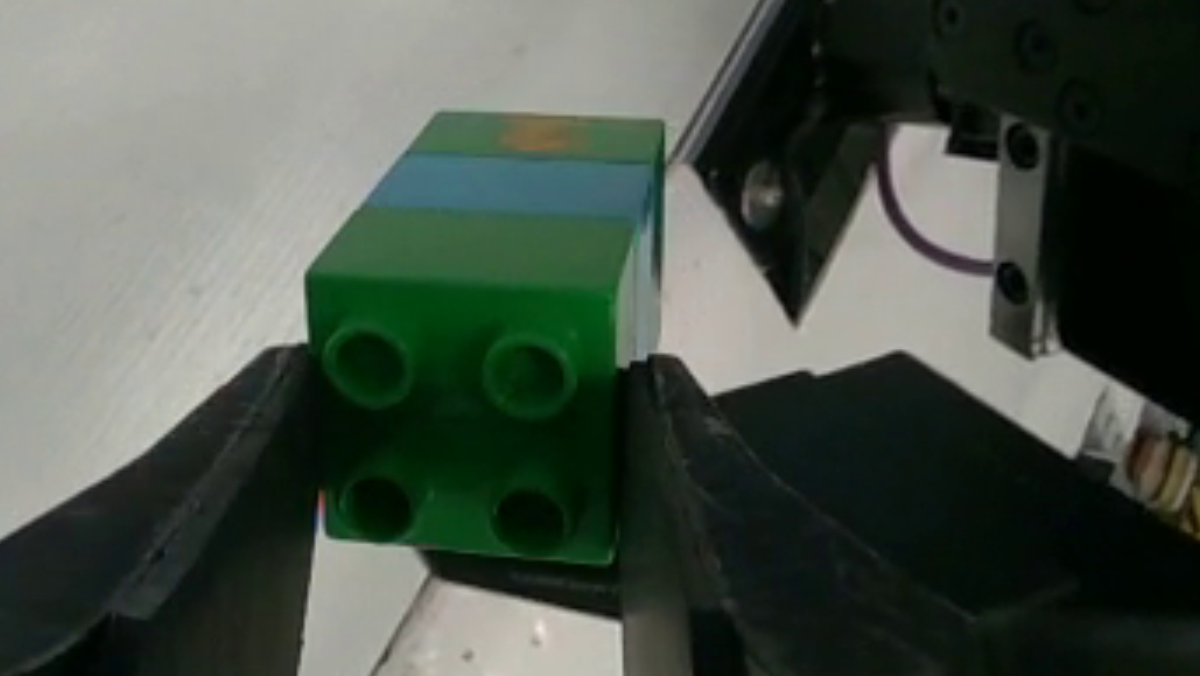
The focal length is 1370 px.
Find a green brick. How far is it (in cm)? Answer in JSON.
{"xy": [477, 338], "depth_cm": 13.6}
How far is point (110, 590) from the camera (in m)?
0.083
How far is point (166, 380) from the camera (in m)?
0.371
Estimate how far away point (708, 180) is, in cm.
53.6
